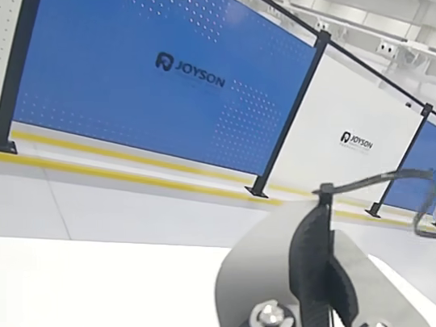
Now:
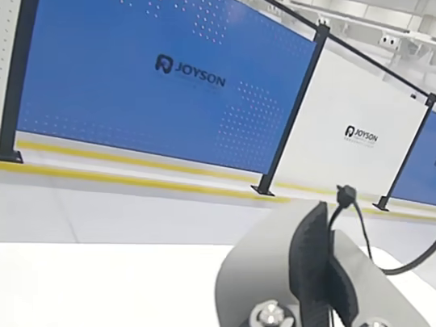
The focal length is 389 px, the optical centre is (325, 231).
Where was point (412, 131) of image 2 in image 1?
[406, 139]
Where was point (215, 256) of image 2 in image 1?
[212, 256]
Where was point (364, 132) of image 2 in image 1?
[359, 139]
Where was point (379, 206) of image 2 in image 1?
[371, 212]
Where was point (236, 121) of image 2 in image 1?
[234, 122]
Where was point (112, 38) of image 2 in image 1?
[113, 33]
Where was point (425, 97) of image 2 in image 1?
[420, 106]
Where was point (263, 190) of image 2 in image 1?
[257, 191]
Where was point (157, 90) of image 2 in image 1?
[155, 87]
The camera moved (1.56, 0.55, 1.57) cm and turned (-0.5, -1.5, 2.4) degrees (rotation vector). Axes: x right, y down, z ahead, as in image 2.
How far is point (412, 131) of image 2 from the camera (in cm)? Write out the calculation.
Same point in image 1: (406, 139)
Lens distortion: small
Corrected for the turn = (406, 139) rotated by (0.5, 1.5, -2.4) degrees = (413, 131)
Disparity in x = 413 − 412 = 1 px, too small to triangulate
Depth ≈ 326.0 cm
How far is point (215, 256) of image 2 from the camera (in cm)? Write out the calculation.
Same point in image 1: (212, 256)
Lens distortion: small
Corrected for the turn = (212, 256) rotated by (0.5, 1.5, -2.4) degrees = (224, 257)
Disparity in x = 224 − 215 = 9 px, too small to triangulate
Depth ≈ 50.0 cm
